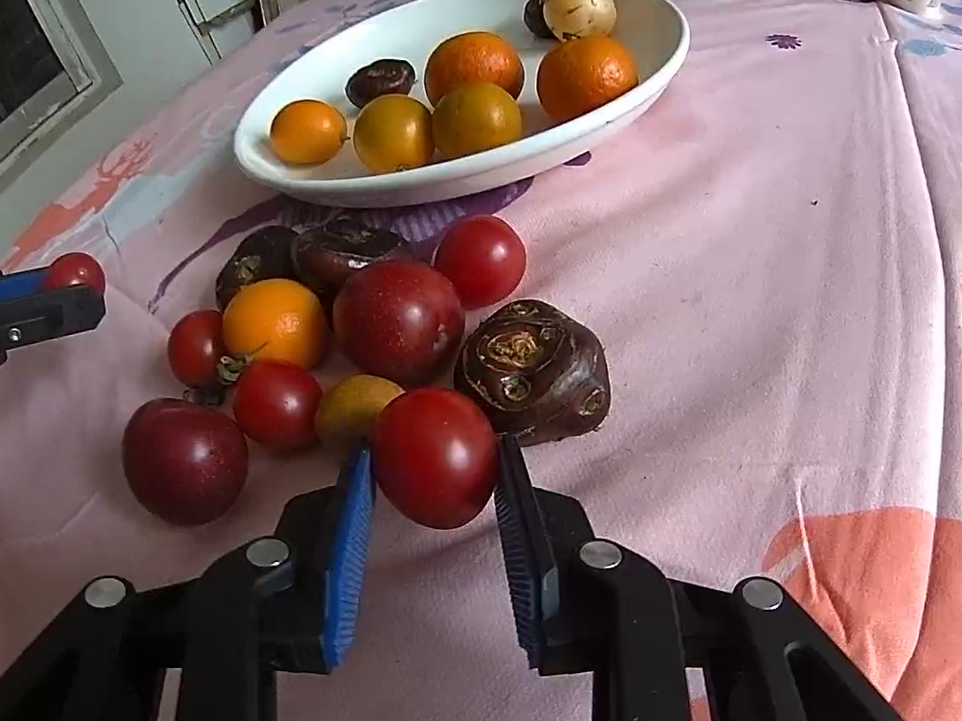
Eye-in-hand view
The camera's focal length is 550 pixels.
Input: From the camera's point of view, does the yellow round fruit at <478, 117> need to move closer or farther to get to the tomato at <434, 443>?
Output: closer
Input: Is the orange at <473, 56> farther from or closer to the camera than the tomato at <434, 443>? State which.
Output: farther
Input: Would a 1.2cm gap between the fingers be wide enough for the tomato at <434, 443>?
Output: no
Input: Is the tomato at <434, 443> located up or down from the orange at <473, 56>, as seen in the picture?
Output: down
